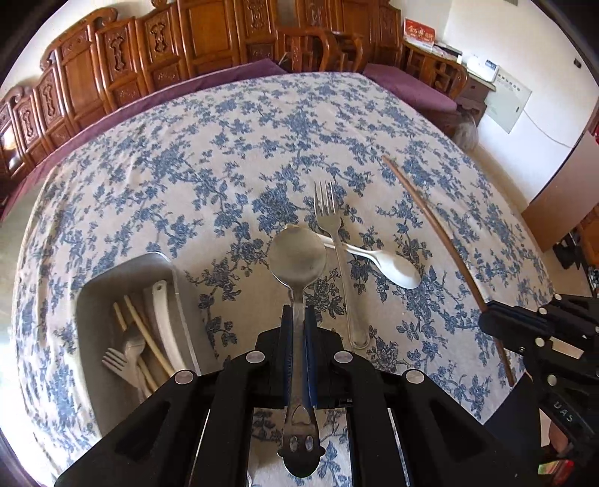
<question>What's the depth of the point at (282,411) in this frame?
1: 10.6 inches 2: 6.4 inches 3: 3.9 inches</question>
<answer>2</answer>
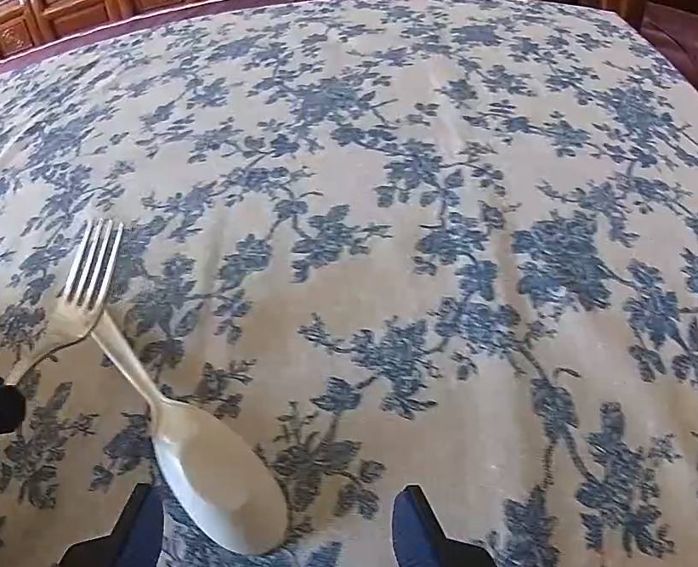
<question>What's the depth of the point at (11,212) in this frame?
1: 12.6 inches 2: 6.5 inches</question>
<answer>1</answer>
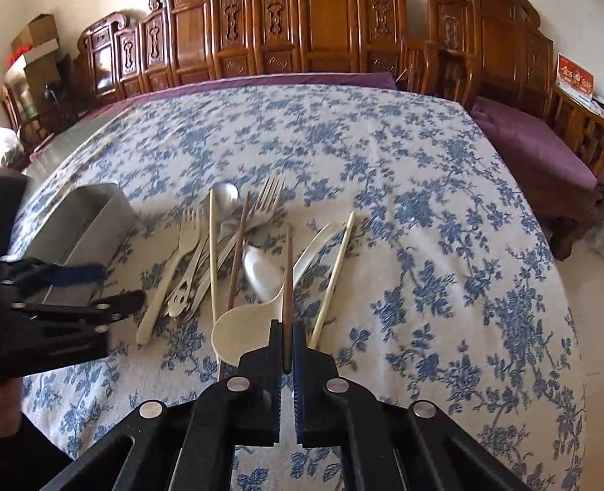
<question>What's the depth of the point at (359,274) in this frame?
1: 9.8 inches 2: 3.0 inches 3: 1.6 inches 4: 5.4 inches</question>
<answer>1</answer>
